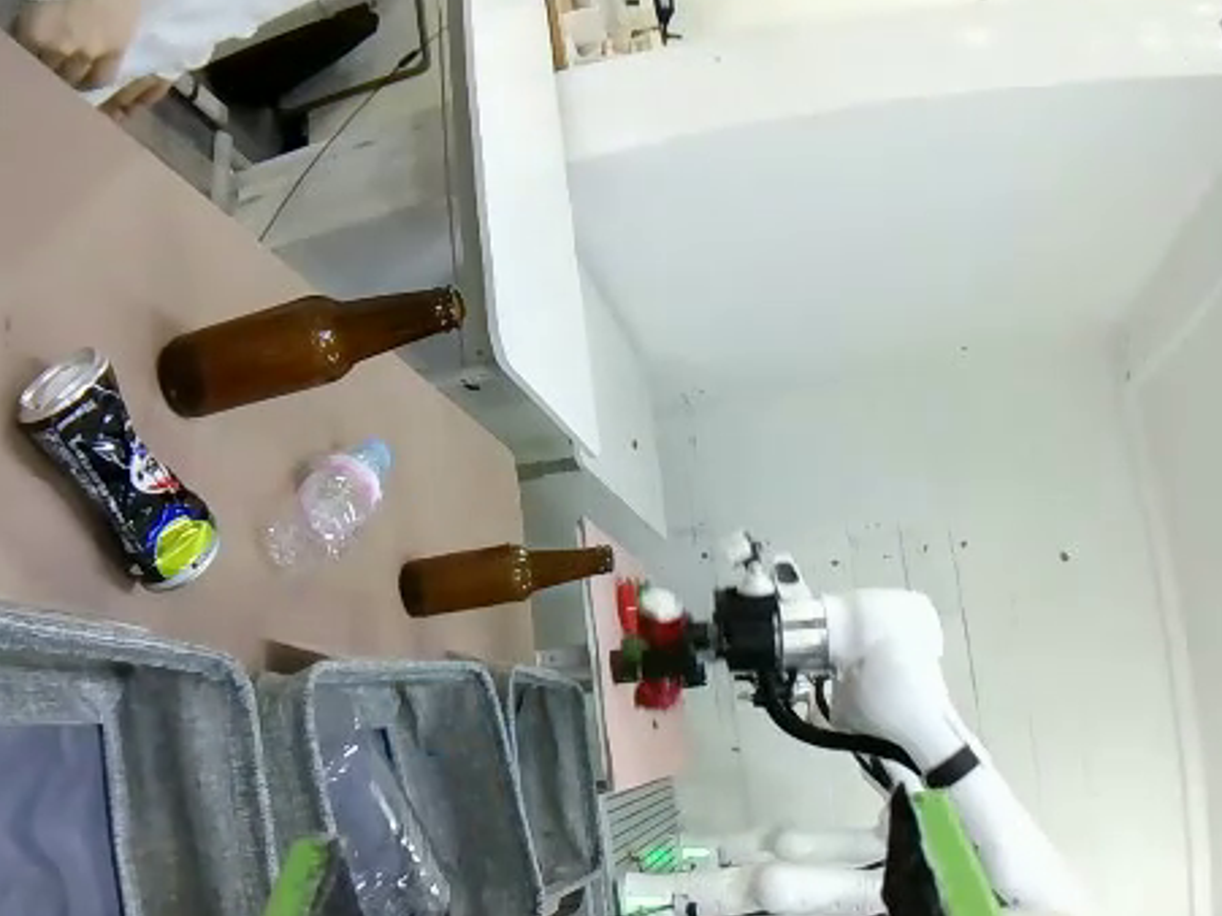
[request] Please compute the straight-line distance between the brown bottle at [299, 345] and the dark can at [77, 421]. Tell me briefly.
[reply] approx 14.9 cm
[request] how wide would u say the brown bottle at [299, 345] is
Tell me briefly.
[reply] 5.1 cm or so.
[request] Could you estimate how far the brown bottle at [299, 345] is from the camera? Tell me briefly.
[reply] Roughly 53.5 cm.
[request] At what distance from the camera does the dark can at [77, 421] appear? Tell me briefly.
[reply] Around 42.2 cm.
